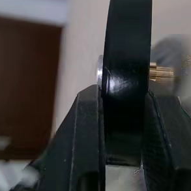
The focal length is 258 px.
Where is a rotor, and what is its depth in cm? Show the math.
Location: (128, 66)
Opposite edges: (103, 69), (148, 72)
Span in the image = √((148 − 103)² + (72 − 69)²) = 45 px
Physical span ≈ 1.5 cm
Depth = focal length × physical span ÷ span in the image = 258 × 1.5 ÷ 45 = 8.6 cm
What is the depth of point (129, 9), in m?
0.093
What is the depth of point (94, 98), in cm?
8.4
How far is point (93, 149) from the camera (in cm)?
6.4
